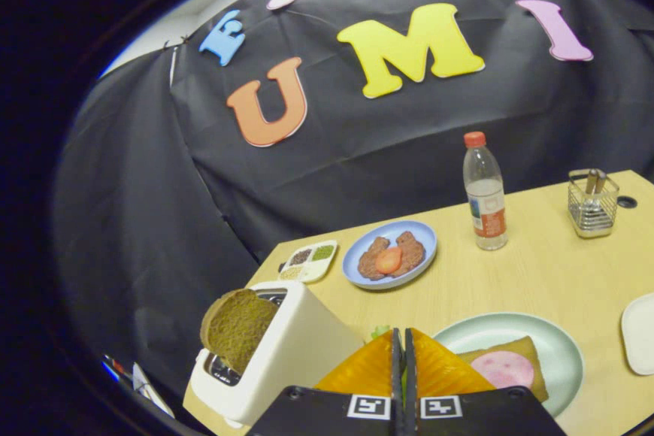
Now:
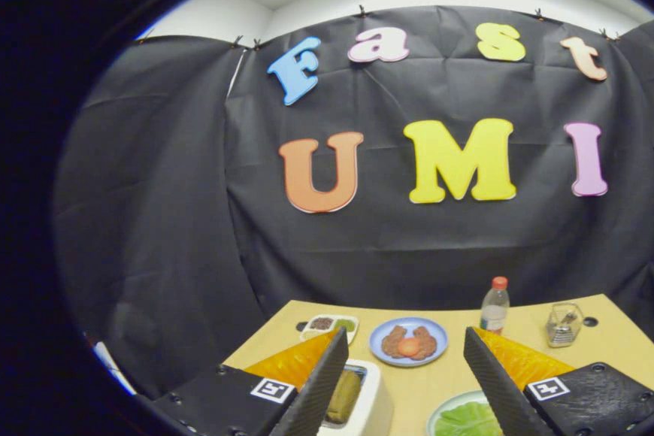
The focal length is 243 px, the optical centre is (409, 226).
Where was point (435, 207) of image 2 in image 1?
[395, 96]
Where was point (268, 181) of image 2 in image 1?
[225, 134]
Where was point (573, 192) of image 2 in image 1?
[553, 56]
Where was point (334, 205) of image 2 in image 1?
[291, 128]
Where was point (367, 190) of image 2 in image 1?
[318, 102]
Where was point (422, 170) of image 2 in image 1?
[368, 65]
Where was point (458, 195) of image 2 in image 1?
[417, 77]
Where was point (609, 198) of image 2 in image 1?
[600, 69]
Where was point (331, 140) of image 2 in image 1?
[271, 74]
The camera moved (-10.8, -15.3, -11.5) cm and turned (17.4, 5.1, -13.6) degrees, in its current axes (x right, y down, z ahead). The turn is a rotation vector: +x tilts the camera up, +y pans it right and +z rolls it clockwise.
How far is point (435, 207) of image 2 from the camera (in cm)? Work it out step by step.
Match in image 1: (395, 96)
Lens distortion: too large to triangulate
Depth ≈ 81.6 cm
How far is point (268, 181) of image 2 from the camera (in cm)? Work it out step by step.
Match in image 1: (225, 134)
Lens distortion: too large to triangulate
Depth ≈ 79.8 cm
